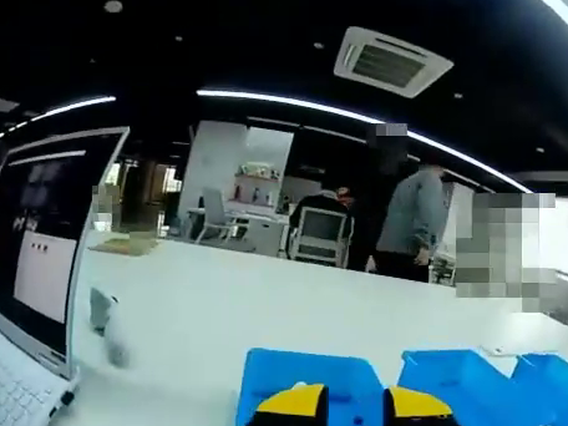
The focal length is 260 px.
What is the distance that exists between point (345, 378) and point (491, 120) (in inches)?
135.23

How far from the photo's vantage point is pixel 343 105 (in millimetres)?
3381

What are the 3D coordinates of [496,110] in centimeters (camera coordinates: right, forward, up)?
(221.7, 208.6, 134.3)

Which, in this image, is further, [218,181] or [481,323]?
[218,181]

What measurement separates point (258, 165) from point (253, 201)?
55.4cm

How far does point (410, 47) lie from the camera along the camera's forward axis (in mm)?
1687

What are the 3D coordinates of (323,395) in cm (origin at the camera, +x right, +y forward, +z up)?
(1.3, 8.6, -7.2)

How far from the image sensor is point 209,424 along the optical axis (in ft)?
0.554

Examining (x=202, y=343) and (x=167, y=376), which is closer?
(x=167, y=376)

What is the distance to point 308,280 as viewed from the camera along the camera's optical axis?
0.696 m

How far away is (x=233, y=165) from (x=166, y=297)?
150.34 inches

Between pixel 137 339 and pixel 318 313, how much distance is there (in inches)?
13.10

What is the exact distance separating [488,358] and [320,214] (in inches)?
89.48

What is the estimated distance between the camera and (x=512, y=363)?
284 mm

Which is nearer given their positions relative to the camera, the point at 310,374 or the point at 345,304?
the point at 310,374

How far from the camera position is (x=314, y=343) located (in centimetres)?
35.0

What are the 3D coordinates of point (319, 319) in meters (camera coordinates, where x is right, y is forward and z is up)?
(0.061, 0.444, -0.192)

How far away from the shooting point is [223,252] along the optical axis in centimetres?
88.7

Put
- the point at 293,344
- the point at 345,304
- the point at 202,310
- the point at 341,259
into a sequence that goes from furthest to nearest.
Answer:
1. the point at 341,259
2. the point at 345,304
3. the point at 202,310
4. the point at 293,344

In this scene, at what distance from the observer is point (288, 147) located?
158.48 inches

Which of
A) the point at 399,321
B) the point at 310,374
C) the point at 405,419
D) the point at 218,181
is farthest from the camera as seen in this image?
the point at 218,181

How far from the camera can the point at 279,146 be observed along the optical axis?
4.004m

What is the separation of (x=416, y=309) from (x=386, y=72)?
7.792 feet
